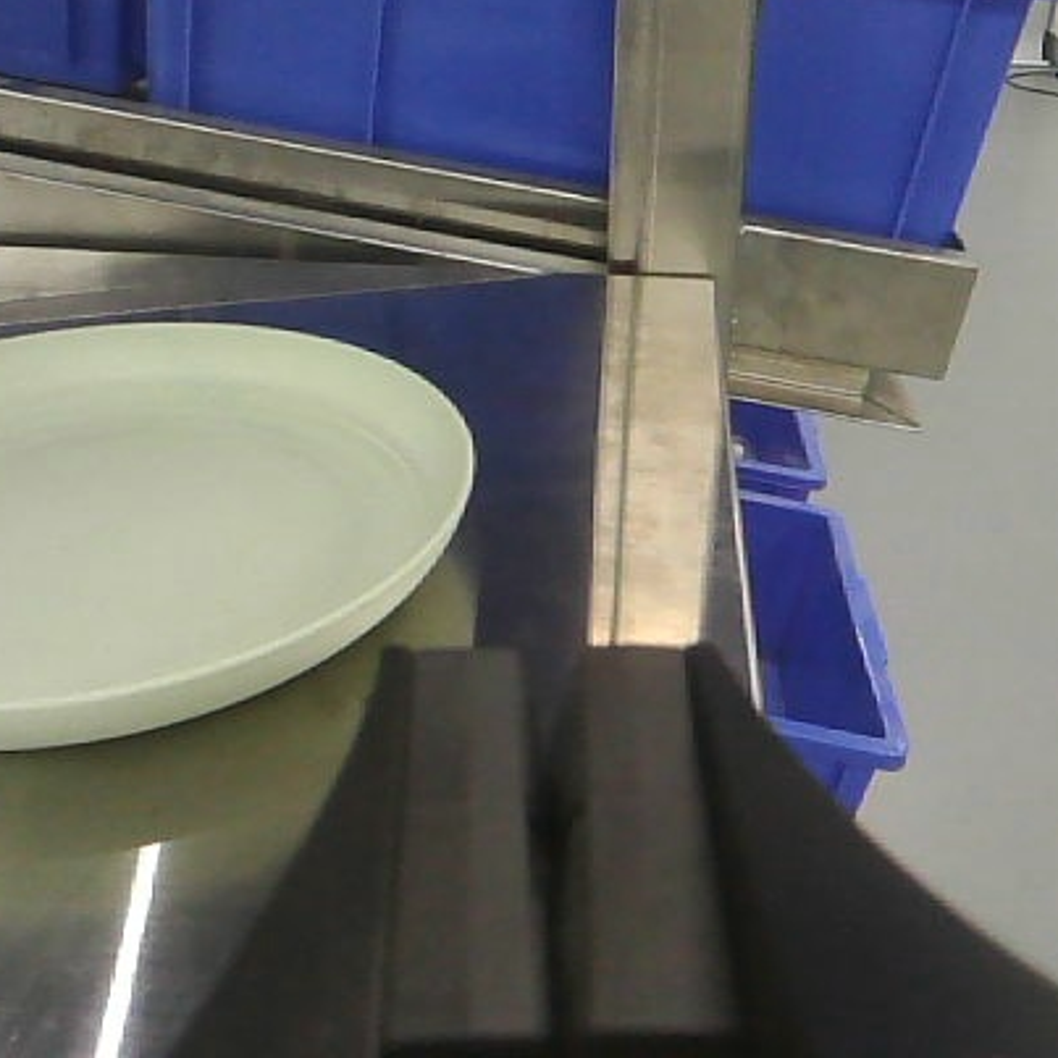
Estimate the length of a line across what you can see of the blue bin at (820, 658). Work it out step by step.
Physical size: about 30.1 cm
Edges: (782, 499), (856, 808)
Apparent size = sqrt((856 - 782)^2 + (808 - 499)^2) = 318 px
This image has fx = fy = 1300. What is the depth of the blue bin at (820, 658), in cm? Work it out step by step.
Depth = focal length * physical size / apparent size = 1300 * 30.1 / 318 = 123.1 cm
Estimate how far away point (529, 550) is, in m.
0.40
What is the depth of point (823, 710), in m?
1.18
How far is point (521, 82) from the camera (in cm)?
66.1
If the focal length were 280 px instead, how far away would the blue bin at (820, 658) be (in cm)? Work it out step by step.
Depth = focal length * physical size / apparent size = 280 * 30.1 / 318 = 26.5 cm
